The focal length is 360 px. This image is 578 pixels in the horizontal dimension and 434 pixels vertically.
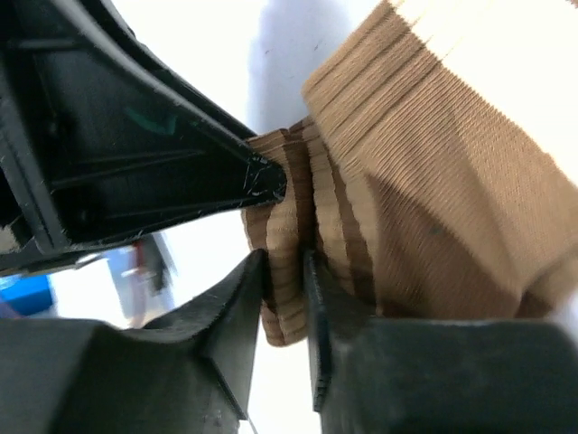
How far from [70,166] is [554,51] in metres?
0.136

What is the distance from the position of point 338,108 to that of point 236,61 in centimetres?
9.8

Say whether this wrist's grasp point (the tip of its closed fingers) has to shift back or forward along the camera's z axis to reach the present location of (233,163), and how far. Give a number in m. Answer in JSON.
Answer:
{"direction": "back", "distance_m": 0.020}

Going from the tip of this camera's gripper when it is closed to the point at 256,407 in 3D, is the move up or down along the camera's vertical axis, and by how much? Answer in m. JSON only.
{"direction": "down", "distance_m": 0.126}

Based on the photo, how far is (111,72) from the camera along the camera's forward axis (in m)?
0.102

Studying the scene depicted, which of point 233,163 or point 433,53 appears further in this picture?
point 233,163

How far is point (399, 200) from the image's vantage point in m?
0.104

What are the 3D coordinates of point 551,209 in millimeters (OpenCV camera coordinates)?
(59, -1, 81)

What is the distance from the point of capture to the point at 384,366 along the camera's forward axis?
38 millimetres

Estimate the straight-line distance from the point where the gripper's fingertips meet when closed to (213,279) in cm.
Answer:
15.1

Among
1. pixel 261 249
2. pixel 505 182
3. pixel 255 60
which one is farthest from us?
pixel 255 60

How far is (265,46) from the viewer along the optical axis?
6.33 inches

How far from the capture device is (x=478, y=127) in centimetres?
8.9

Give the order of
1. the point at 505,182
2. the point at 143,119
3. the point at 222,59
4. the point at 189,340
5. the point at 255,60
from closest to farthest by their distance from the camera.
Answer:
the point at 189,340 → the point at 505,182 → the point at 143,119 → the point at 255,60 → the point at 222,59

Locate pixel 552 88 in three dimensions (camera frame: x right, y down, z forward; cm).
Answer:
(5.6, -2.8, 7.6)

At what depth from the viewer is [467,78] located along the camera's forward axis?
0.089m

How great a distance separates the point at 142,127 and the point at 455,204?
0.099 meters

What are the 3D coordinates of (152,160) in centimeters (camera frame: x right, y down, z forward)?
(-4.9, -1.9, 12.0)

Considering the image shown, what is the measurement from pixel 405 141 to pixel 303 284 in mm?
74

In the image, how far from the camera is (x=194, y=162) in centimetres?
12.6

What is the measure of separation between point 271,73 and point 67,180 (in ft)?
0.314

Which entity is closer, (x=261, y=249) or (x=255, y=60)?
(x=261, y=249)

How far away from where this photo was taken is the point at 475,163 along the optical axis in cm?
9.1

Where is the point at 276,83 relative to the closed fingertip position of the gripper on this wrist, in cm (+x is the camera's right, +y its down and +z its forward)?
(-0.4, -7.8, 1.1)

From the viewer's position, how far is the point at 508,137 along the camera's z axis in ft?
0.278

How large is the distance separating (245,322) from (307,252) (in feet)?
0.122
